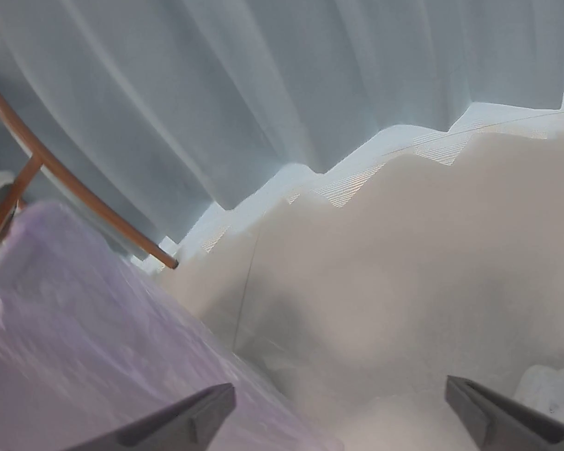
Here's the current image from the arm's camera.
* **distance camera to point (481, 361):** 13.6 cm
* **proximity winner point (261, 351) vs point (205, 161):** Point (261, 351)
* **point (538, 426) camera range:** 2.5 cm
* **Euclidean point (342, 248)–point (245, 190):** 27.8 cm
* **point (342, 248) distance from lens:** 33.9 cm
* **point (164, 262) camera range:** 60.0 cm
